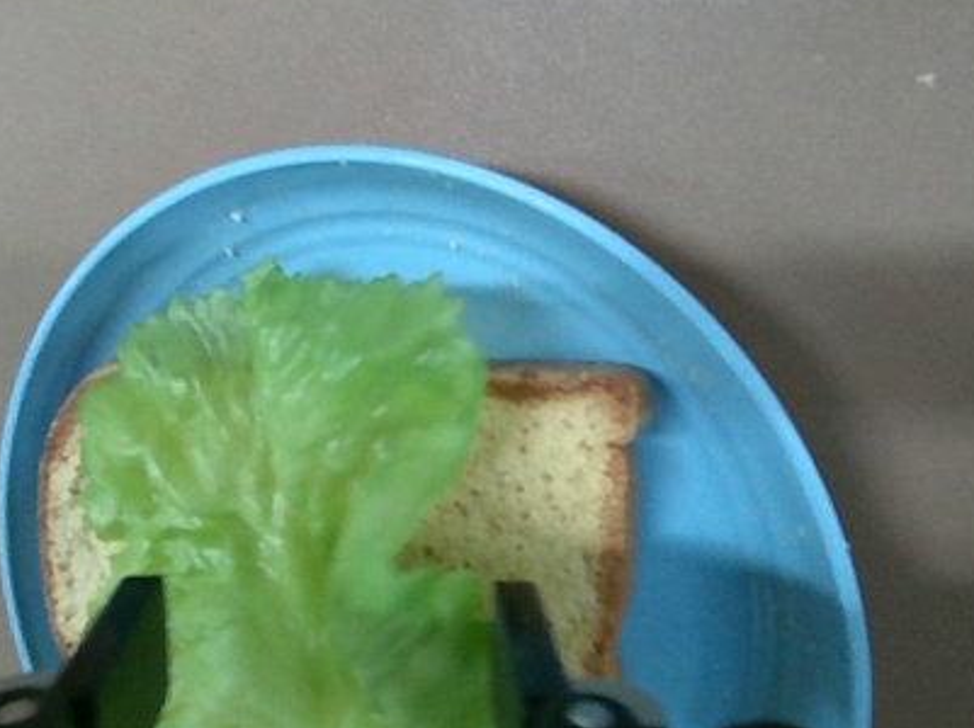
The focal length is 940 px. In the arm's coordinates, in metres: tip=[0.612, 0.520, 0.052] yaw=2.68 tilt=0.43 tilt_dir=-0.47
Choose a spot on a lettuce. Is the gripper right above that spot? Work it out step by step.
Lettuce: pixel (295, 479)
Spot straight below the gripper: (377, 587)
Offset right in the image: about -0.018 m
Offset up in the image: about 0.020 m
Image right, in the arm's axes = (cos(yaw), sin(yaw)) = (cos(2.68), sin(2.68)) = (-0.895, 0.445)
Image up, in the arm's axes = (-sin(yaw), cos(yaw)) = (-0.445, -0.895)
Move = offset right * image right + offset up * image up = -0.018 * (-0.895, 0.445) + 0.020 * (-0.445, -0.895) = (0.007, -0.026) m
Goal = tip + move = (0.612, 0.520) + (0.007, -0.026) = (0.619, 0.494) m
Distance to move = sqrt(0.007^2 + (-0.026)^2) = 0.027 m
Lined up (within 0.02 m)? 0.027 >= 0.02, so no
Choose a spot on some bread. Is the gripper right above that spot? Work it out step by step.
Bread: pixel (547, 479)
Spot straight below the gripper: (377, 587)
Offset right in the image: about 0.029 m
Offset up in the image: about 0.021 m
Image right, in the arm's axes = (cos(yaw), sin(yaw)) = (cos(2.68), sin(2.68)) = (-0.895, 0.445)
Image up, in the arm's axes = (-sin(yaw), cos(yaw)) = (-0.445, -0.895)
Move = offset right * image right + offset up * image up = 0.029 * (-0.895, 0.445) + 0.021 * (-0.445, -0.895) = (-0.035, -0.006) m
Goal = tip + move = (0.612, 0.520) + (-0.035, -0.006) = (0.577, 0.514) m
Distance to move = sqrt((-0.035)^2 + (-0.006)^2) = 0.036 m
Lined up (within 0.02 m)? 0.036 >= 0.02, so no
